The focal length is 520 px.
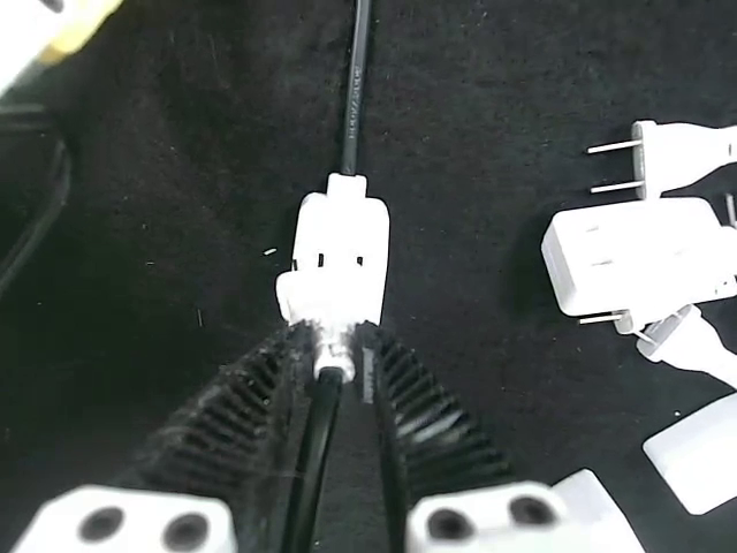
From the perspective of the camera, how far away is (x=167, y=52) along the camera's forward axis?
0.501ft

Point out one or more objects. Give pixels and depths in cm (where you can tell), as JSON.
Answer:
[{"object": "loose two-prong plug", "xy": [674, 156], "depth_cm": 15.6}, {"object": "white outlet socket", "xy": [340, 254], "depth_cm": 15.4}, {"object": "small white plug", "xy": [327, 334]}, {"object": "white outlet block", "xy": [628, 258], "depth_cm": 15.4}]

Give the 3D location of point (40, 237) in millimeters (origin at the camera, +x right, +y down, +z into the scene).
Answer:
(-106, -11, 173)

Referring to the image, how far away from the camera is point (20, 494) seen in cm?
21.6

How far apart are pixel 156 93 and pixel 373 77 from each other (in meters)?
0.065

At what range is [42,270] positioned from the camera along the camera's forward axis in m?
0.178

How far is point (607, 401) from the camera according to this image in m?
0.206

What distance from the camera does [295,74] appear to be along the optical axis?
0.156 metres

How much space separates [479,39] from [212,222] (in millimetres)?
100

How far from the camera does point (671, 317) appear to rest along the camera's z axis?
0.183m

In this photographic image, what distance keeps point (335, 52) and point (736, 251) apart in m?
0.133

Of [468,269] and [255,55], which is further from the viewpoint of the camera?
[468,269]

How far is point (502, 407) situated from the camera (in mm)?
206

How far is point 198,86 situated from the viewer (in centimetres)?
15.7

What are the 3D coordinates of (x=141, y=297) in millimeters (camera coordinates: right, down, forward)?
(-77, 10, 183)

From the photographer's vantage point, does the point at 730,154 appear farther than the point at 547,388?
No

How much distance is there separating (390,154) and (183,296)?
0.087 metres
